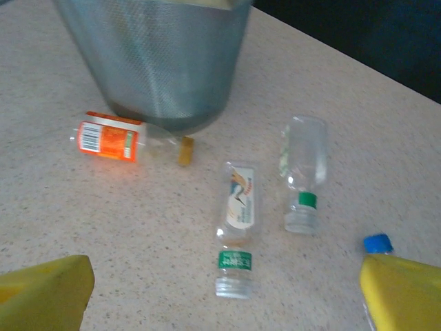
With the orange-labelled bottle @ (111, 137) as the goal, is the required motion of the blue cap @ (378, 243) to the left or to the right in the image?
left
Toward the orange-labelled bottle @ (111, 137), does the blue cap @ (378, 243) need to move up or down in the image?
up
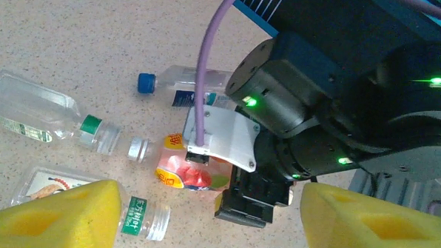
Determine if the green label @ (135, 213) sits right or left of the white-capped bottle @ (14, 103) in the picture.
right
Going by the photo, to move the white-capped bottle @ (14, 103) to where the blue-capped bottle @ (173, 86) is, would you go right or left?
right
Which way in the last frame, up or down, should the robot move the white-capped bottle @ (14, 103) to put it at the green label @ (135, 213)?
down
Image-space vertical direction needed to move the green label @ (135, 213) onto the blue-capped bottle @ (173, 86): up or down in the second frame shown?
up
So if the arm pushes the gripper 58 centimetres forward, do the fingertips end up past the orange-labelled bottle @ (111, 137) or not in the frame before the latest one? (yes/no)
Yes.
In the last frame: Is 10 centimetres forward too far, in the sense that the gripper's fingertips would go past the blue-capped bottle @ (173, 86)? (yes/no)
No.
